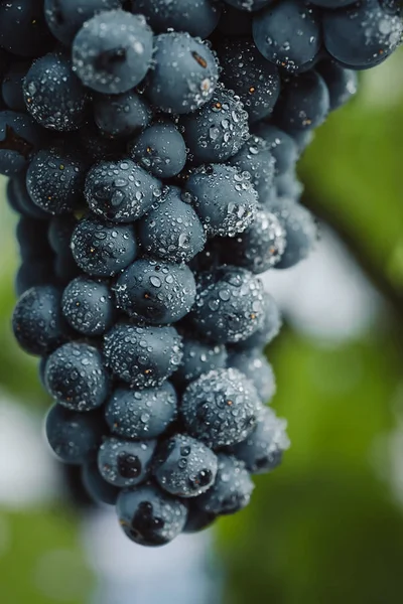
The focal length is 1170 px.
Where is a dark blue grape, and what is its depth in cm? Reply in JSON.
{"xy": [249, 77], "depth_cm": 20.8}
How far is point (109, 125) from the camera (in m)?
0.202
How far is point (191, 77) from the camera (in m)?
0.197
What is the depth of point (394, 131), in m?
0.312
